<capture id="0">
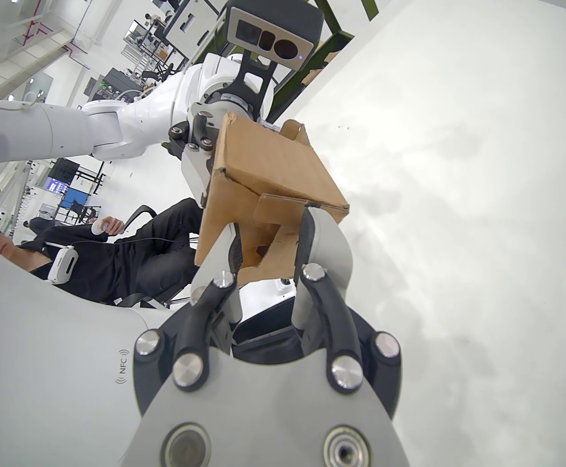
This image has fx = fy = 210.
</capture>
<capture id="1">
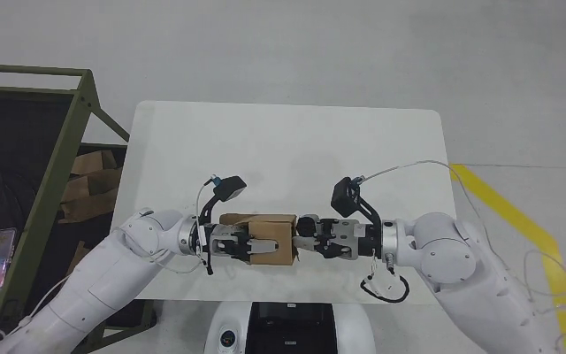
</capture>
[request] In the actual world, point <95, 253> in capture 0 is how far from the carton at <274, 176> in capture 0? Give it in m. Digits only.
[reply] 1.086
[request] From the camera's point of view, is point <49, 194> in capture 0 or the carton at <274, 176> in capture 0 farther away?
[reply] point <49, 194> in capture 0
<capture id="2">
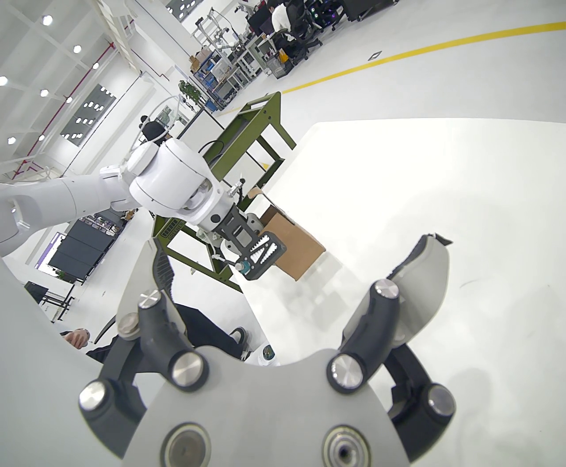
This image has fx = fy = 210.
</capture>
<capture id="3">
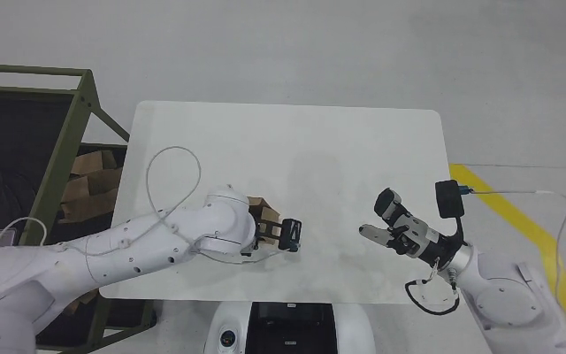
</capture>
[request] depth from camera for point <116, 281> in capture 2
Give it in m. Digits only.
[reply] 3.145
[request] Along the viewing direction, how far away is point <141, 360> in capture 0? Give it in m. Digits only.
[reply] 0.062
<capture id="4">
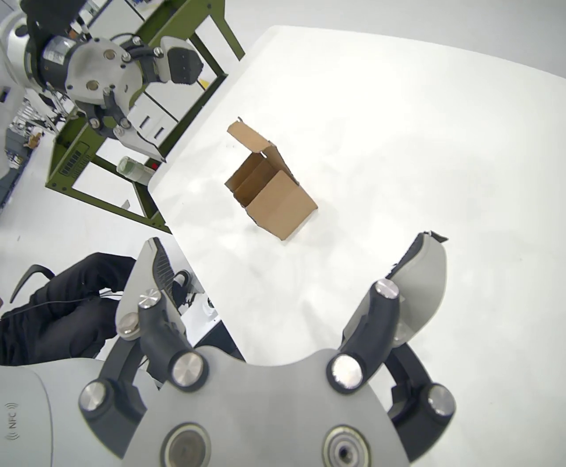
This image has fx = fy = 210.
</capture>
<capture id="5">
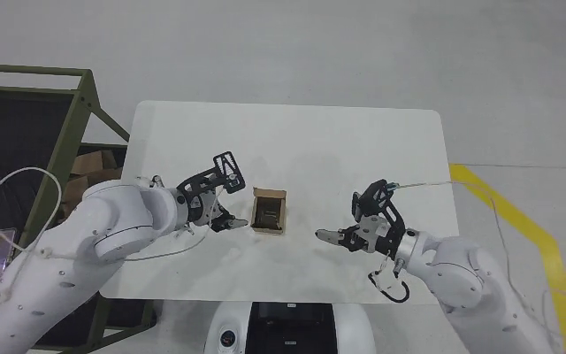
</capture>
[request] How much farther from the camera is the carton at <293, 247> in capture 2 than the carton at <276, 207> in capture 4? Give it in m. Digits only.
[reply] 0.078
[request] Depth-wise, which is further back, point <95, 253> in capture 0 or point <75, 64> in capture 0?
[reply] point <75, 64> in capture 0
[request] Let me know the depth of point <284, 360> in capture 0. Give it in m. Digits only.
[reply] 0.669
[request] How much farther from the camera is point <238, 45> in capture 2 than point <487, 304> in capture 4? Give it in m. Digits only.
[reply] 4.481
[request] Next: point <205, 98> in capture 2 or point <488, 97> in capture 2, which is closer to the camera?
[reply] point <488, 97> in capture 2
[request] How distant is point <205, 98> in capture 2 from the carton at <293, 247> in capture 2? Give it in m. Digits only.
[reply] 6.194
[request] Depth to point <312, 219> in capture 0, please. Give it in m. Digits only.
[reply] 0.105
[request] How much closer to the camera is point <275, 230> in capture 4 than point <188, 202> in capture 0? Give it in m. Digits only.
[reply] 0.675
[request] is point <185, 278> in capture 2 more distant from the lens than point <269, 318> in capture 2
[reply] Yes
